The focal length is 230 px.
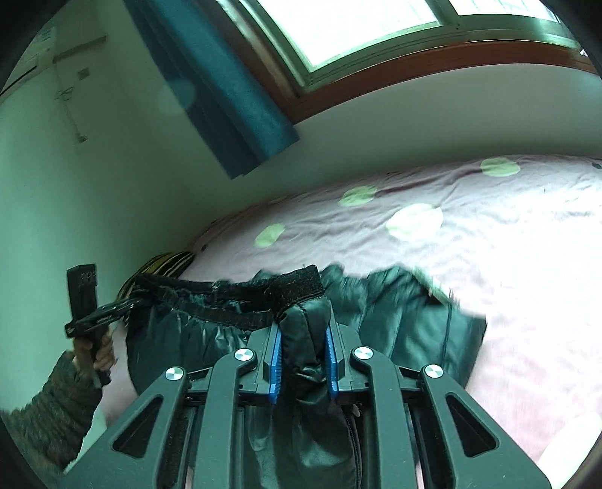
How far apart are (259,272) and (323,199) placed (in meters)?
0.274

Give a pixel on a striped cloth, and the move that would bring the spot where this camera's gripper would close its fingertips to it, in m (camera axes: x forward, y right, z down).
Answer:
(165, 263), offset (0.653, -0.530, 0.014)

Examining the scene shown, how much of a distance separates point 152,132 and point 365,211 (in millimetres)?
1195

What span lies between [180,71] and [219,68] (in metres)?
0.154

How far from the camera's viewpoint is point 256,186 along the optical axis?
0.885 metres

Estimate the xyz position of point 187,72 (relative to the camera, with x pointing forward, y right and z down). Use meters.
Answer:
(0.520, -0.381, -0.582)

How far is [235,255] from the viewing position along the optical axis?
638 millimetres

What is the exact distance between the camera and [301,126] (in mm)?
645

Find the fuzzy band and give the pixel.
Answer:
(296,286)

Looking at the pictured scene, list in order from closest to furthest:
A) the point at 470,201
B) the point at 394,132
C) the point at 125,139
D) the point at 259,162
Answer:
1. the point at 470,201
2. the point at 394,132
3. the point at 259,162
4. the point at 125,139

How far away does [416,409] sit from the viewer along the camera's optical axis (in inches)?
2.28

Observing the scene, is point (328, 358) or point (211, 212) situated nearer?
point (328, 358)

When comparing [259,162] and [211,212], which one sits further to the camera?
[211,212]

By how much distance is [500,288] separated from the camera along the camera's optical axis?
0.205 metres

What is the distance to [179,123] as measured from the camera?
826 millimetres

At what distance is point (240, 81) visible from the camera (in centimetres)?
56.1

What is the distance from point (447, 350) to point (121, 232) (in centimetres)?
128.3

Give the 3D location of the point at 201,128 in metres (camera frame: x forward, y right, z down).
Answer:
(0.651, -0.341, -0.407)

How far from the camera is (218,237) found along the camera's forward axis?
85.3 centimetres

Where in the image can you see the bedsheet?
[507,263]
